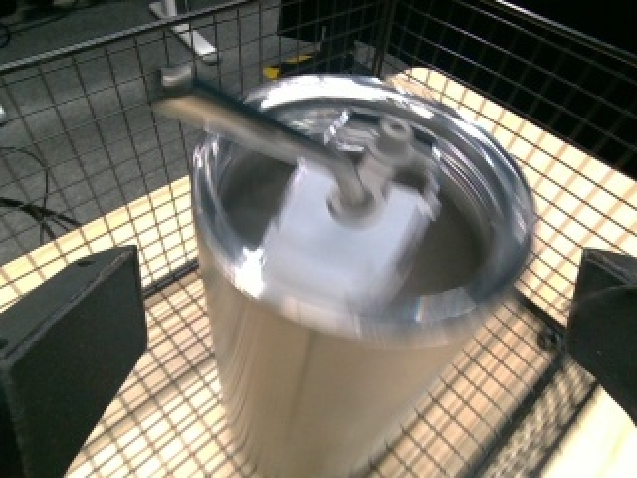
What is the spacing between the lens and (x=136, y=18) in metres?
1.85

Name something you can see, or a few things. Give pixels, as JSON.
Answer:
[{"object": "clear glossy plastic lid", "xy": [363, 214]}]

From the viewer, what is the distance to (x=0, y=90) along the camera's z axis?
4.771 ft

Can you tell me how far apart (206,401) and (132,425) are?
39 millimetres

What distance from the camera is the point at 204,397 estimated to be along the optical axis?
23.8cm

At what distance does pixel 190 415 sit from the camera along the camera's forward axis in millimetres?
232

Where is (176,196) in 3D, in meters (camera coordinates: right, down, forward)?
(-0.110, -0.033, 0.334)

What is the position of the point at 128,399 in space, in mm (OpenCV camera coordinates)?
(-104, 87, 234)

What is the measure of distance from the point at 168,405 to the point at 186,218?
0.14 m

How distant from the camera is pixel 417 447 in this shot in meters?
0.23

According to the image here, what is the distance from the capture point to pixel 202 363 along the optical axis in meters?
0.25

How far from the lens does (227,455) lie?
22.0 centimetres

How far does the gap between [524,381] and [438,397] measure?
5.6 cm

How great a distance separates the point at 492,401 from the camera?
0.825ft

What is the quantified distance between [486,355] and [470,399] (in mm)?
33
